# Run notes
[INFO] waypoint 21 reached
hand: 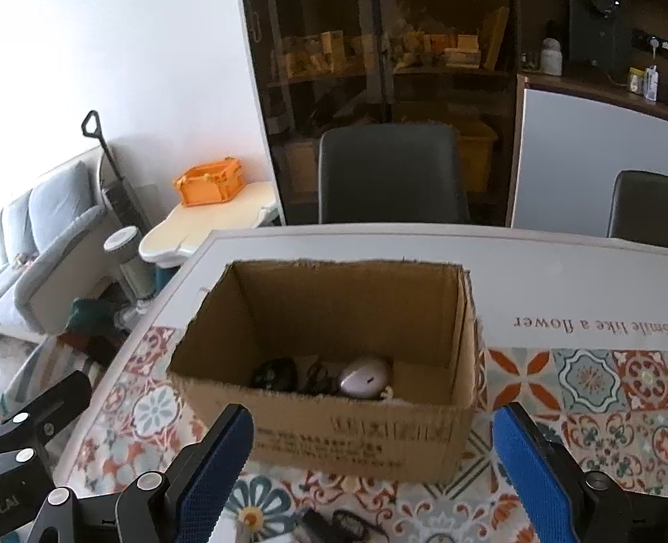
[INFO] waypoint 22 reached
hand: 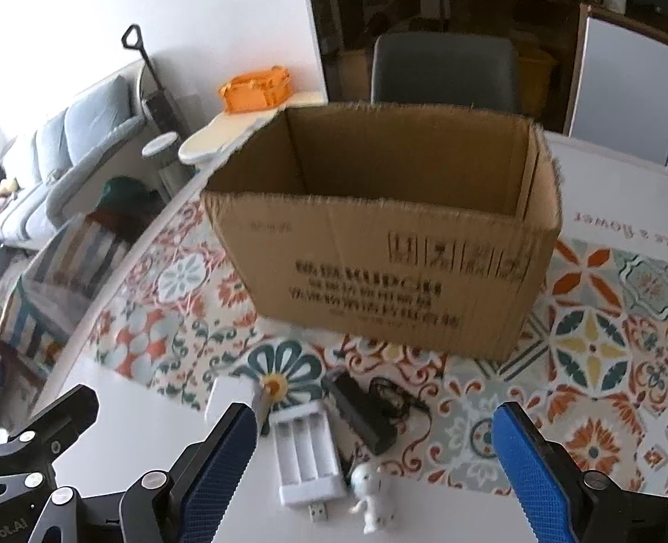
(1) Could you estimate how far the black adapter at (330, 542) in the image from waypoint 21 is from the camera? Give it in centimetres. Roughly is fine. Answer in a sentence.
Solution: The depth at the black adapter at (330, 542) in the image from waypoint 21 is 24 centimeters.
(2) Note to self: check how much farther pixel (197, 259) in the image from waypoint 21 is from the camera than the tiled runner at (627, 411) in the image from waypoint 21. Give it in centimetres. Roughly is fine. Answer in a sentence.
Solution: Taking the tiled runner at (627, 411) in the image from waypoint 21 as the reference, pixel (197, 259) in the image from waypoint 21 is farther away by 42 centimeters.
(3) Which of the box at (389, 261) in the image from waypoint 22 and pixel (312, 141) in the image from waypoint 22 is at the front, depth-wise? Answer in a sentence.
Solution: Of pixel (312, 141) in the image from waypoint 22 and the box at (389, 261) in the image from waypoint 22, the one nearer the lens is the box at (389, 261) in the image from waypoint 22.
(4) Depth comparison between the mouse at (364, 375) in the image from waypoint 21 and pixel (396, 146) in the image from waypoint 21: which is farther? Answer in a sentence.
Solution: In terms of distance to the camera, between the mouse at (364, 375) in the image from waypoint 21 and pixel (396, 146) in the image from waypoint 21 the larger belongs to pixel (396, 146) in the image from waypoint 21.
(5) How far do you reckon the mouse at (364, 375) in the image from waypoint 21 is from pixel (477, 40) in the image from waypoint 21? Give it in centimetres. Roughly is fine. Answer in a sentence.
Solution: Between the mouse at (364, 375) in the image from waypoint 21 and pixel (477, 40) in the image from waypoint 21, the distance is 115 centimeters.
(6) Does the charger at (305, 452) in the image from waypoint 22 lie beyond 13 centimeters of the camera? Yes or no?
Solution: yes
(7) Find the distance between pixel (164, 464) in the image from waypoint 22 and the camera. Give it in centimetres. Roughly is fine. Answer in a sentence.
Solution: The estimated depth of pixel (164, 464) in the image from waypoint 22 from the camera is 26 centimeters.
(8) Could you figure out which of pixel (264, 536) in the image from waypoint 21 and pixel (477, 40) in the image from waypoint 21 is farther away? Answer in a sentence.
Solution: Of pixel (264, 536) in the image from waypoint 21 and pixel (477, 40) in the image from waypoint 21, the more remote from the camera is pixel (477, 40) in the image from waypoint 21.
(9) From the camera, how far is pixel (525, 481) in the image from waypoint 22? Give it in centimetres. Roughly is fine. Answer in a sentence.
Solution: Relative to the camera, pixel (525, 481) in the image from waypoint 22 sits at a depth of 7 centimeters.
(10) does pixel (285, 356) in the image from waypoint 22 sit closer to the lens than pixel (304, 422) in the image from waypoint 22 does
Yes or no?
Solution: no
